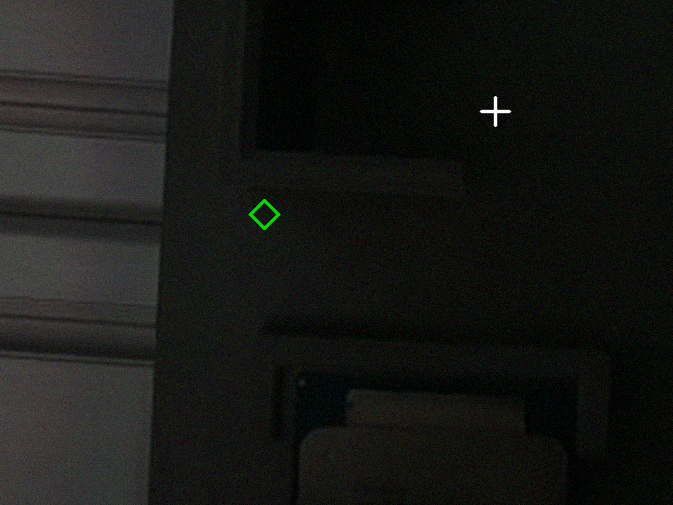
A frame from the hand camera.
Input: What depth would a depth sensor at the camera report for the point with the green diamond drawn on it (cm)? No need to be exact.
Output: about 17cm
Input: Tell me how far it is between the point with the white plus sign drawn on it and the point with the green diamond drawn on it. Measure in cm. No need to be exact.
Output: about 4cm
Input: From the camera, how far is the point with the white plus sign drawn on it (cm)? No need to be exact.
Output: about 17cm
